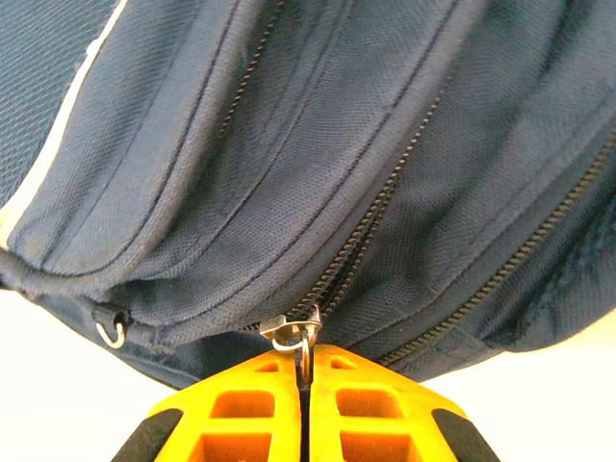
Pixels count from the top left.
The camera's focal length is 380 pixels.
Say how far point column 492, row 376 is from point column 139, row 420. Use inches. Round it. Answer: Just about 7 inches.
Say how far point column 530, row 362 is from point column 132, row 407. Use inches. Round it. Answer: Just about 7 inches.
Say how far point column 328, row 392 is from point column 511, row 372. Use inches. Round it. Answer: Just about 4 inches.
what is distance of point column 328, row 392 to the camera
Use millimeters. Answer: The camera is 69 millimeters from point column 328, row 392.
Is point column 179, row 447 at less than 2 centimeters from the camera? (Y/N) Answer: N
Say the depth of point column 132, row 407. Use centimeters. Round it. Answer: The depth is 20 centimeters.
